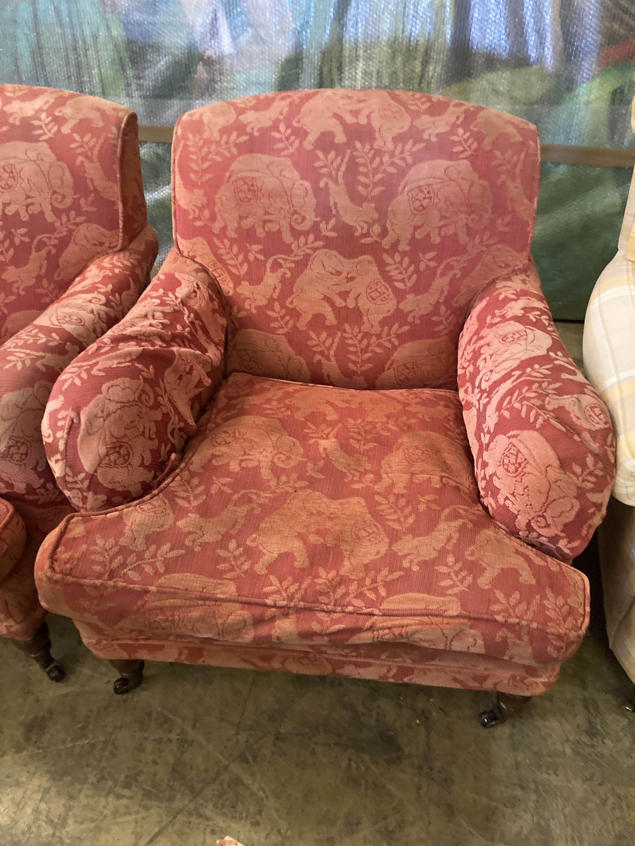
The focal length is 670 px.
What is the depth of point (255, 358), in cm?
123.9
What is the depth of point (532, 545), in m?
0.907
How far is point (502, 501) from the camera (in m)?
0.908
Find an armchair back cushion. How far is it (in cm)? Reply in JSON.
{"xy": [352, 226], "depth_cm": 114.7}
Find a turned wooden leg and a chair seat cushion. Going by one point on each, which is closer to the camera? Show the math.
Turned wooden leg: pixel (42, 653), depth ≈ 110.3 cm
Chair seat cushion: pixel (320, 534), depth ≈ 90.5 cm
Comparison: 90.5 < 110.3
Closer to the camera: chair seat cushion
